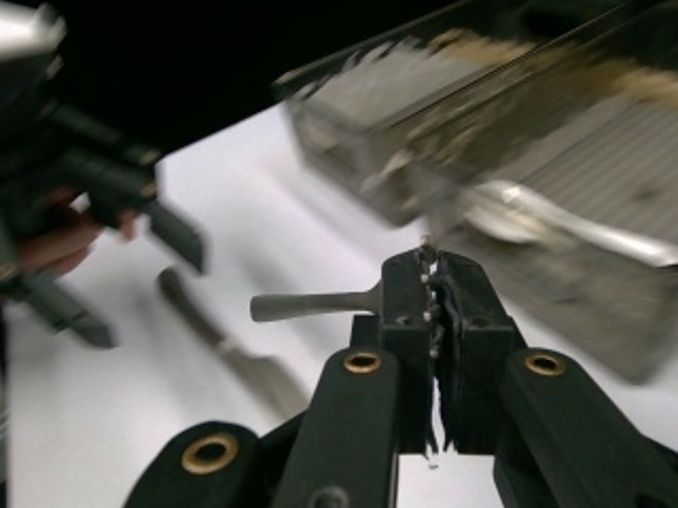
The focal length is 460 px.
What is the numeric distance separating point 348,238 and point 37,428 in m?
0.220

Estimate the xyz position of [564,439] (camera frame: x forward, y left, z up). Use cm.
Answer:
(5.2, -2.7, -2.2)

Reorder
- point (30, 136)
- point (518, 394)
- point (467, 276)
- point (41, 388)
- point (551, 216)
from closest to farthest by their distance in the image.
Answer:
point (518, 394), point (467, 276), point (551, 216), point (30, 136), point (41, 388)

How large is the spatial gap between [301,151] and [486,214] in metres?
0.229

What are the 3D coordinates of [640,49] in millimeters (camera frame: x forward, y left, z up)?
(345, -241, 164)

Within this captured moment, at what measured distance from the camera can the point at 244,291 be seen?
0.322 meters

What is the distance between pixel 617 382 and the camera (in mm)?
199

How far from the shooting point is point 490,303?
79mm

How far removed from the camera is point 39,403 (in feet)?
0.976

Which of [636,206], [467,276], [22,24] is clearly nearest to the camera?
[467,276]

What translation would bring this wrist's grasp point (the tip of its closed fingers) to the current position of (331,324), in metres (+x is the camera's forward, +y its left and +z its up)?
(0.164, 0.023, -0.036)

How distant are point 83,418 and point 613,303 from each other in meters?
0.287

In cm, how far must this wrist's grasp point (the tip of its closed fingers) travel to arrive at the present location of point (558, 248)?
10.5

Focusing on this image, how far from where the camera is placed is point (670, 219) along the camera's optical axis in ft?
0.856

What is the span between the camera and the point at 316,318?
0.930 feet

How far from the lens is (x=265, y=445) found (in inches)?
2.43

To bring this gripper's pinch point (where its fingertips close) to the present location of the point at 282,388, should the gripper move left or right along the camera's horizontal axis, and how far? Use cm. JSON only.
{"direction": "left", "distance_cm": 4.9}

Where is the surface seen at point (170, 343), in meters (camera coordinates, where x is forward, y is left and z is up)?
(0.303, 0.106, -0.057)

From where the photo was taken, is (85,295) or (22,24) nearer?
(22,24)

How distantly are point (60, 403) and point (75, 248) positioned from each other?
0.309 ft

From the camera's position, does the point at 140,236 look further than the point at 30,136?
Yes

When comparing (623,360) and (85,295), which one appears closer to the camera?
(623,360)

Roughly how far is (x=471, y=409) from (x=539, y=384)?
15mm

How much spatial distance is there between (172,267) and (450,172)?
0.767 feet

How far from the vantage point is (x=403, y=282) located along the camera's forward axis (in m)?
0.089

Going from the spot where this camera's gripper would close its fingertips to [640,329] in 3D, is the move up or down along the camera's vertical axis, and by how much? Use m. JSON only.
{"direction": "down", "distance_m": 0.024}

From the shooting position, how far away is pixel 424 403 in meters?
0.074
